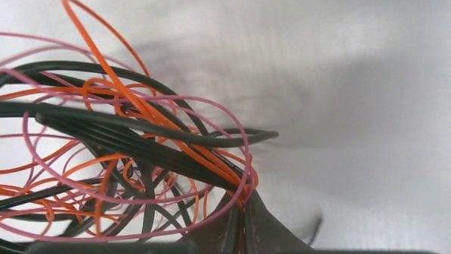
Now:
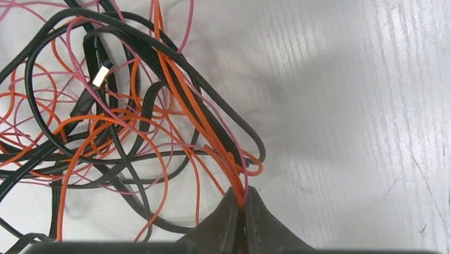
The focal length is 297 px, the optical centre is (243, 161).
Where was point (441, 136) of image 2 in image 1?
out of view
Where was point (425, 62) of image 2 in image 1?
out of view
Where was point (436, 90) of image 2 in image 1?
out of view
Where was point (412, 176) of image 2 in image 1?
out of view
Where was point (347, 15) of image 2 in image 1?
out of view
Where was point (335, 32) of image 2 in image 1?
out of view
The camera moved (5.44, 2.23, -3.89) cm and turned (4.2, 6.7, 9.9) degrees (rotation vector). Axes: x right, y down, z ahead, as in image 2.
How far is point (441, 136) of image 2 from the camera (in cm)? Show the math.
In image 1: out of view, so can't triangulate
Depth by eye ≈ 15.5 cm
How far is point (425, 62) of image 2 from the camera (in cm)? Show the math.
In image 1: out of view, so can't triangulate
Depth by eye ≈ 14.5 cm
